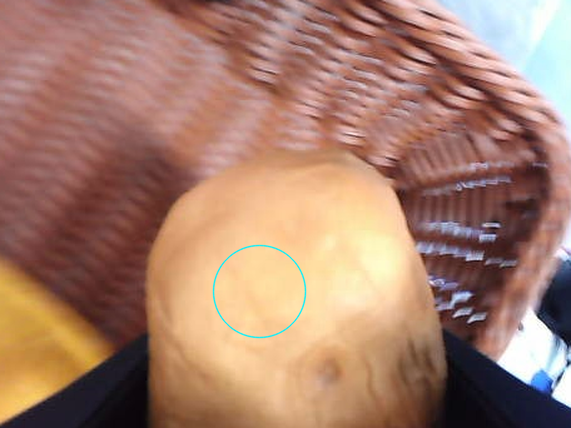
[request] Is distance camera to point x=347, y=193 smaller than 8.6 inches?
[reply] yes
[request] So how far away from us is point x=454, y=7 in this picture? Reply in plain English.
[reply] It's 18.3 inches away.
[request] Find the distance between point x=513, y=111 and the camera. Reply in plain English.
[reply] Depth: 9.0 inches.
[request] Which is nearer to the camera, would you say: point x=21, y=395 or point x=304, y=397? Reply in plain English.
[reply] Point x=304, y=397 sits closer.
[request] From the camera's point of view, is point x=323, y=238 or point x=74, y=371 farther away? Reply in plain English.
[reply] I think point x=74, y=371.
